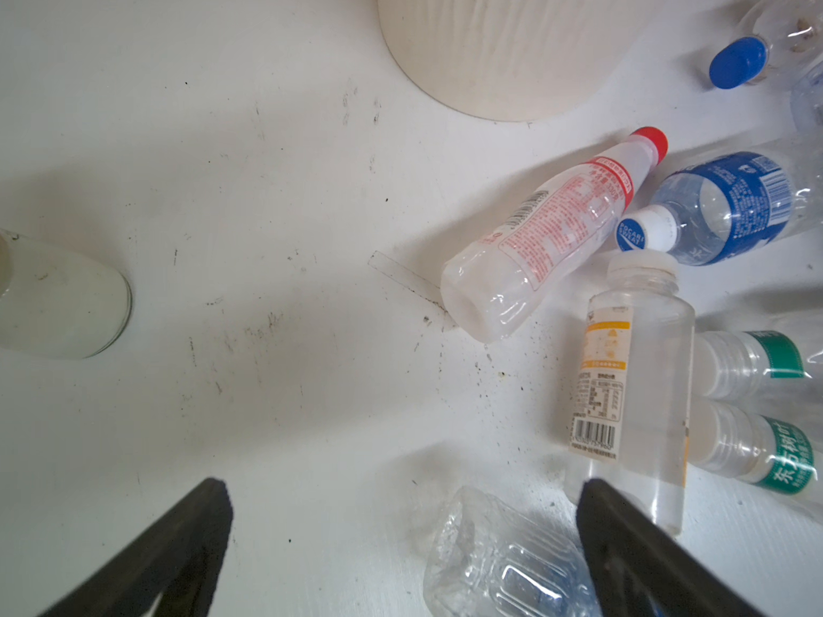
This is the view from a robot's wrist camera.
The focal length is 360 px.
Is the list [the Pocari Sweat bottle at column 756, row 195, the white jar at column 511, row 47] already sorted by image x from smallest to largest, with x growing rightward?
No
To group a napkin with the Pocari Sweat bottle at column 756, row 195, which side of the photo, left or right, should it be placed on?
Right
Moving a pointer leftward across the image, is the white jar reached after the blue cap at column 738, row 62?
Yes
